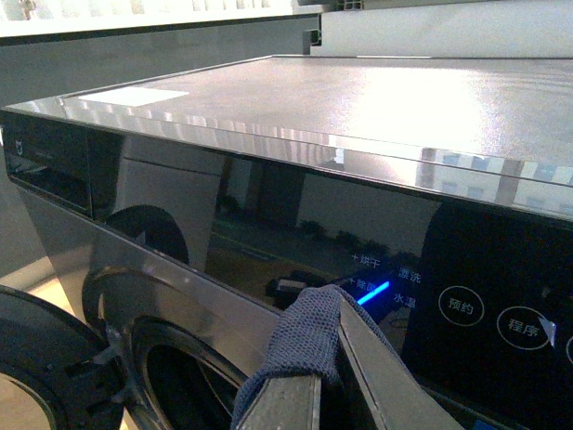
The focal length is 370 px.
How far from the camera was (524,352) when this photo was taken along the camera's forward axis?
0.488 feet

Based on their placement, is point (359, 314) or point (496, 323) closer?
point (359, 314)

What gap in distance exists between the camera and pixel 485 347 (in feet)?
0.52

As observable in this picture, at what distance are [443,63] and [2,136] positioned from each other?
567 millimetres

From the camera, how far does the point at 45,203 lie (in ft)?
1.32

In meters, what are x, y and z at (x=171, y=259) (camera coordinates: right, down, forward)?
(-0.094, 0.037, 0.302)

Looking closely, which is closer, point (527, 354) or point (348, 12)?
point (527, 354)

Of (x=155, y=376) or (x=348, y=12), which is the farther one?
(x=348, y=12)

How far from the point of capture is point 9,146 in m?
0.41

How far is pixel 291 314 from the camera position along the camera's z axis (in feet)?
0.28

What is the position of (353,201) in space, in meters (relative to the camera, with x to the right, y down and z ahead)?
(0.031, -0.007, 0.174)

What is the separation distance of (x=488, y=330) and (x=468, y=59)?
513mm

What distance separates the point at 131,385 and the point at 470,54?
2.420 feet

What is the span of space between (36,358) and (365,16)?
0.74m

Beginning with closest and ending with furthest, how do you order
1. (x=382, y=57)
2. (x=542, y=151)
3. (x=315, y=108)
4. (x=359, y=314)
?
(x=359, y=314)
(x=542, y=151)
(x=315, y=108)
(x=382, y=57)

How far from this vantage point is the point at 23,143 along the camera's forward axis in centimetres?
38.7

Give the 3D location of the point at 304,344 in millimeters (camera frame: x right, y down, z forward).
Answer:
(4, 26, 75)

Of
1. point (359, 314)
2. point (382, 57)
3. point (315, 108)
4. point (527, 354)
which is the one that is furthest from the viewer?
point (382, 57)

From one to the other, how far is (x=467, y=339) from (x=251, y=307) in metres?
0.14

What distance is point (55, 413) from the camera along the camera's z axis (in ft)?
1.61

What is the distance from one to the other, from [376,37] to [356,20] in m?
0.05

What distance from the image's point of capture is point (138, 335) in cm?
44.8

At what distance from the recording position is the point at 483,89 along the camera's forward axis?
35.2 cm
